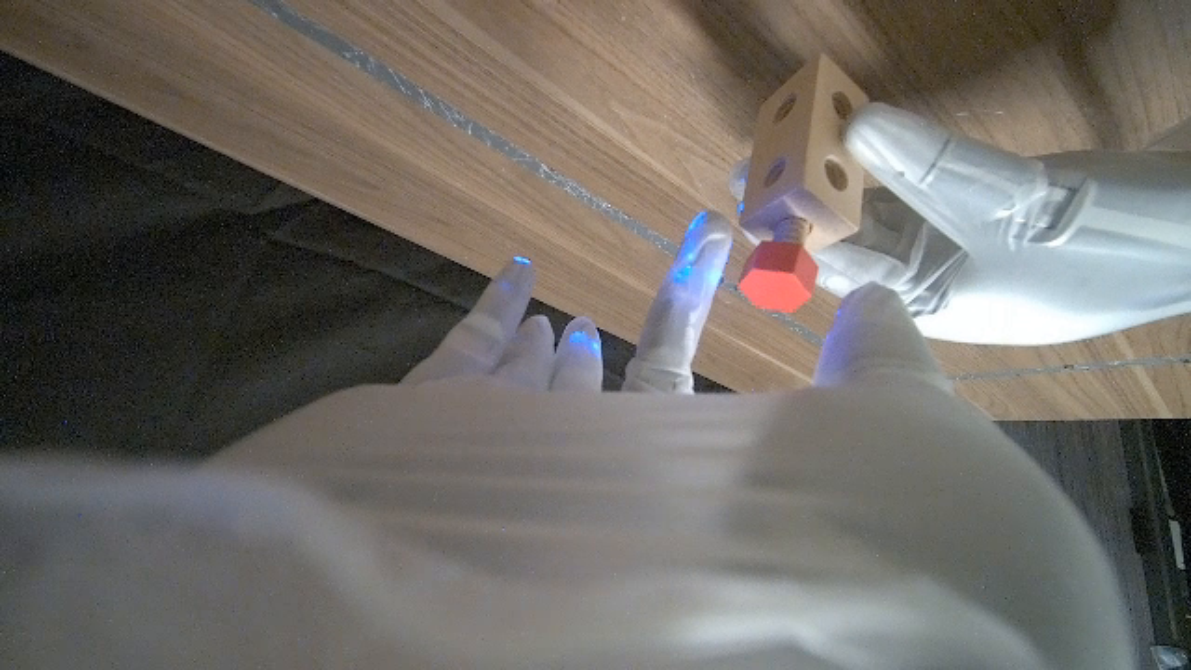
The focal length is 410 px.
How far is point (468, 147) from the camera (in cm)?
36.2
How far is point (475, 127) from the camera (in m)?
0.338
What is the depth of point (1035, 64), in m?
0.217
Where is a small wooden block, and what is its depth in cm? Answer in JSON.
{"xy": [804, 170], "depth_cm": 13.7}
